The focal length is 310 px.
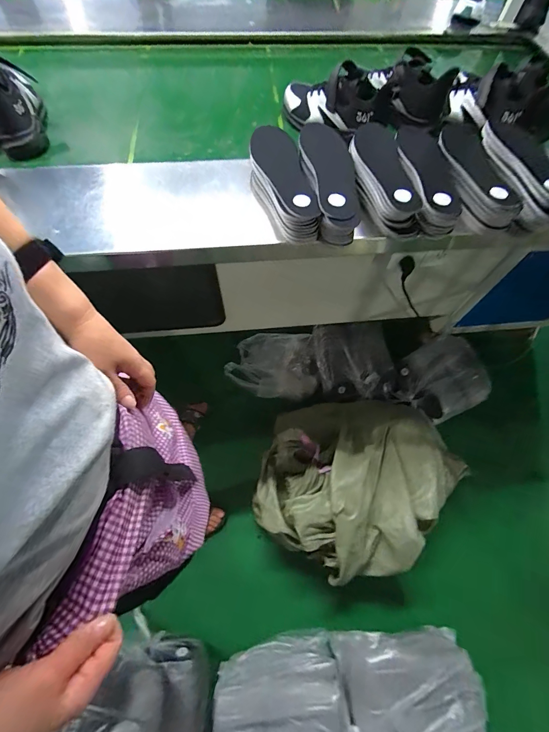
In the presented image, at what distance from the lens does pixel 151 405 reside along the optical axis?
0.498 meters

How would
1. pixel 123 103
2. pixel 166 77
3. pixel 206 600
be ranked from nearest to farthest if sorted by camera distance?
pixel 123 103 → pixel 166 77 → pixel 206 600

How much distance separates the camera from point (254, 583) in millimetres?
962

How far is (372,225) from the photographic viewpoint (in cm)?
54.4

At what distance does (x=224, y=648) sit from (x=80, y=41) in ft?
5.501

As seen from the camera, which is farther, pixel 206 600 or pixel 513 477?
pixel 513 477

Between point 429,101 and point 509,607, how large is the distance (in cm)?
123.5

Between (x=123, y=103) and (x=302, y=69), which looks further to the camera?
(x=302, y=69)

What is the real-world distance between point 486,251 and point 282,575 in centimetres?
109.7

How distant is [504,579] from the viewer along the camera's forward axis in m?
0.852

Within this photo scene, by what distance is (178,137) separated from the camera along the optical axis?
0.687 metres

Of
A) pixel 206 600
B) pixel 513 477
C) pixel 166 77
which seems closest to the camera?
pixel 166 77

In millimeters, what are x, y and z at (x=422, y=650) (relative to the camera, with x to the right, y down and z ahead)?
(328, 633, 693)

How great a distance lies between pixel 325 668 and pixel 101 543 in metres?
0.680

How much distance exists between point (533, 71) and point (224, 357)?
3.691 ft

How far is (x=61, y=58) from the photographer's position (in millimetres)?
819

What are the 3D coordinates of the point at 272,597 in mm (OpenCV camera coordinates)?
(-5, 692, 932)

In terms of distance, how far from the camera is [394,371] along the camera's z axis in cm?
112.2

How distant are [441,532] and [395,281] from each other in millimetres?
798

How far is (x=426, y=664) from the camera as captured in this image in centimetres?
65.9

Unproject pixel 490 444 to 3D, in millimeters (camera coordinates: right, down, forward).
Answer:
(798, 290, 1151)

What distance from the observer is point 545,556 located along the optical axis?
2.779 ft

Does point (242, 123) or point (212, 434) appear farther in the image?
point (212, 434)
